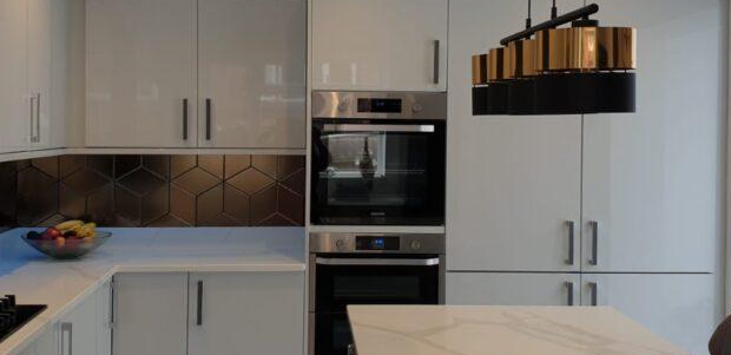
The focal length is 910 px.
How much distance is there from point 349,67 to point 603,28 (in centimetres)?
240

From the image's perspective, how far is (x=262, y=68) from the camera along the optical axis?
4.22 metres

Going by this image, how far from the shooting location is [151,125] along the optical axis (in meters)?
4.19

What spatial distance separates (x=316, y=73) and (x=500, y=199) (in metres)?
0.99

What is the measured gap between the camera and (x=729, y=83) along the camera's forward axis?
413 cm

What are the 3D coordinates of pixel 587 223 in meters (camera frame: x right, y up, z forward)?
(0.99, -0.20, 4.11)

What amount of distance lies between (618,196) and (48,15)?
102 inches

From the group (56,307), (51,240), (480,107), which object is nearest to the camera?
(480,107)

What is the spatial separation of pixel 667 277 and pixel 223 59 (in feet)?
7.40

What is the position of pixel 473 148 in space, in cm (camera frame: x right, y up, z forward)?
(48, 13, 406)

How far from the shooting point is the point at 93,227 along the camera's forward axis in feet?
13.5

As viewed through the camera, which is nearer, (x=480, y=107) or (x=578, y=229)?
(x=480, y=107)

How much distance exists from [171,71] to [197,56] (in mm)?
140

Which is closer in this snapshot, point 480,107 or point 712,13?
point 480,107

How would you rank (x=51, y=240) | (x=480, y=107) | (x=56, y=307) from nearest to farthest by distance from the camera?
(x=480, y=107)
(x=56, y=307)
(x=51, y=240)

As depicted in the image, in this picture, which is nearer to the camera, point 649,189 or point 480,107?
point 480,107

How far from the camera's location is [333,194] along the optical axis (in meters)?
4.09

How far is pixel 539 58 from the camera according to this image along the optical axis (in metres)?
1.79

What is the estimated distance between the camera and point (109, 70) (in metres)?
4.16

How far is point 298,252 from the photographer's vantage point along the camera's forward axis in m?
4.26

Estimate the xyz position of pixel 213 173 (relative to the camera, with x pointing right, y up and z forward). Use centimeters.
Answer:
(-77, 2, 458)

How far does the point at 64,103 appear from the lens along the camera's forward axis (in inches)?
161

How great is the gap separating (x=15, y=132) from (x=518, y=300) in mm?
2251
